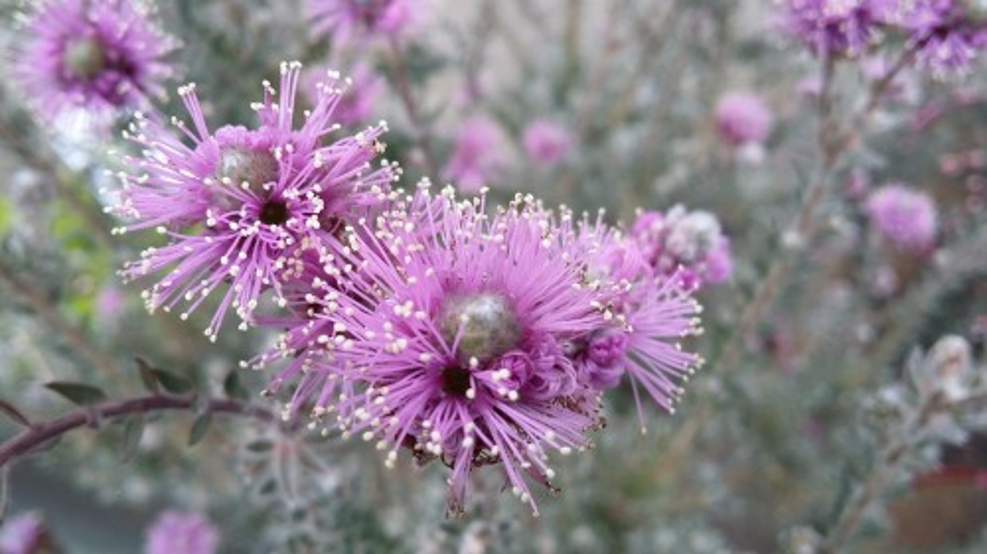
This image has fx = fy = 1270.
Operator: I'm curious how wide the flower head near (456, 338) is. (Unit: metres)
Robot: My estimate is 0.029 metres.
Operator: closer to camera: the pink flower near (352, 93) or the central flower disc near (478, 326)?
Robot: The central flower disc is closer to the camera.
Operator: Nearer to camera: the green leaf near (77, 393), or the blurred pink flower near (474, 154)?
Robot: The green leaf, I think.
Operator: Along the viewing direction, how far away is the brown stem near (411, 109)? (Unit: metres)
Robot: Depth: 0.183 metres.
